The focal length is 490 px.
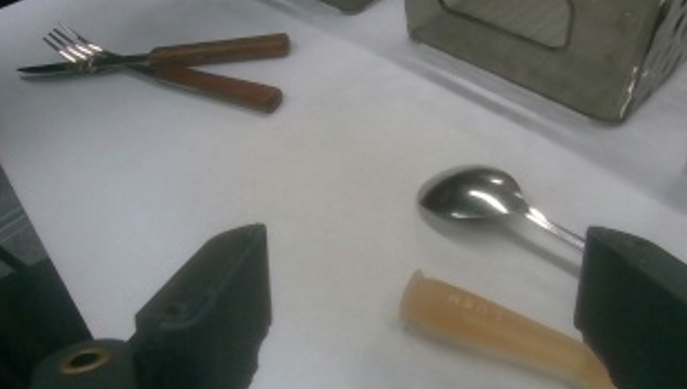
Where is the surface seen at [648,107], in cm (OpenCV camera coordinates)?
(15.8, -4.5, 24.2)

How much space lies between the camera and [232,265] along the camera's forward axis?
83 millimetres

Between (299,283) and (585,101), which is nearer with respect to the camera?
(299,283)

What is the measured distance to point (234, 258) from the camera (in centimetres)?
8.5

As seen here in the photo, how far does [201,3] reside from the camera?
410 mm

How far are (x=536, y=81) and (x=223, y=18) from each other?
0.805ft

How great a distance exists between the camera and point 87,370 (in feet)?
0.207

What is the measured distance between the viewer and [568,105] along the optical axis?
0.814 feet

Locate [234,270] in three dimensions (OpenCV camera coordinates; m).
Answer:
(-0.018, 0.013, 0.082)

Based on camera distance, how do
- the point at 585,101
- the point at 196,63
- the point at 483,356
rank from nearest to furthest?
the point at 483,356
the point at 585,101
the point at 196,63

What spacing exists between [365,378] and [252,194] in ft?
0.381

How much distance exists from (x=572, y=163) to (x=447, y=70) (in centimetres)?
10.2

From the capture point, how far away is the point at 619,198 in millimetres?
208

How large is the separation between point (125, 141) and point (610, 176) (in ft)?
0.887

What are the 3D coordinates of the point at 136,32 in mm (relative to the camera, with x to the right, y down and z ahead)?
(-160, -126, 395)

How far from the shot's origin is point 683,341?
0.067m

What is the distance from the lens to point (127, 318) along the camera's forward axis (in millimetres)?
215

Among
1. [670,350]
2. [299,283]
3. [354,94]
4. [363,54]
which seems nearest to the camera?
[670,350]

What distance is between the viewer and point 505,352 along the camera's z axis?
0.537 ft

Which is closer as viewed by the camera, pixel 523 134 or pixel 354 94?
pixel 523 134

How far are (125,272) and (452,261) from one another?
0.152 m

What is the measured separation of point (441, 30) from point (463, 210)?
132mm

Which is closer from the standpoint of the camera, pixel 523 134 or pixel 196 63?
pixel 523 134
